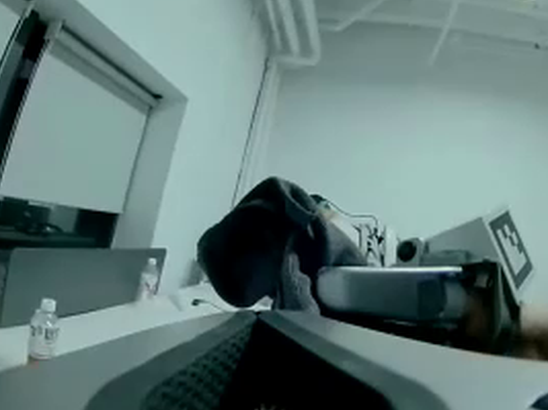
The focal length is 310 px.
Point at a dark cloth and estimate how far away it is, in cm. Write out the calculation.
Location: (274, 242)
Endpoints: (232, 210), (315, 301)
Span in the image = sqrt((315 - 232)^2 + (301 - 210)^2) = 123 px
True span ≈ 7.1 cm
Distance from the camera = focal length * true span / span in the image = 310 * 7.1 / 123 = 17.9 cm
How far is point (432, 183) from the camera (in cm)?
243.4
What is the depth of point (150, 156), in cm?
154.3
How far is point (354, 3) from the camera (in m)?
2.804
